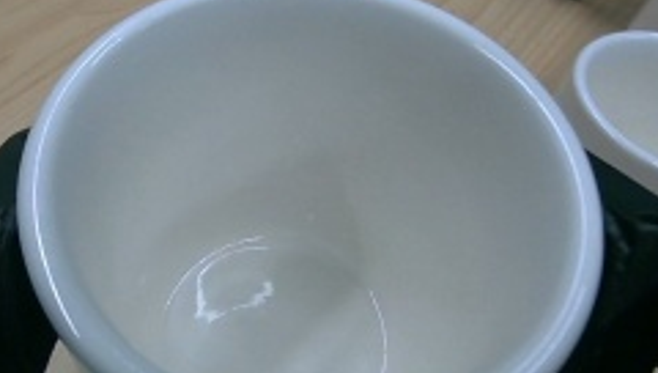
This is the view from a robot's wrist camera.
Q1. What is the depth value of the point at <31, 325> (centimetres)? No need to be exact. Write numbers in words.
A1. Seven centimetres

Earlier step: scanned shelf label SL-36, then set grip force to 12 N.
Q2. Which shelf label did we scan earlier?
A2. The shelf label scanned was SL-36.

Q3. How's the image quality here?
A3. Soft, slightly blurry, low resolution.

Q4. Along the viewing direction, how far away is the white cup located at <308, 231> (centimetres)? No need to be exact. Write numbers in words.
A4. Twelve centimetres

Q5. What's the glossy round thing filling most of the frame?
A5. It's a white cup, seen from above at an angle.

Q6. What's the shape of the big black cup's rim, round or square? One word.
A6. Round, but the cup is white.

Q7. What's the camera depth reading for the point at <100, 182> (centimetres)? No need to be exact. Write numbers in words.
A7. Nine centimetres

Q8. Which is the closer of the two, the point at <204, 352> or the point at <61, 39>?
A8. The point at <204, 352>

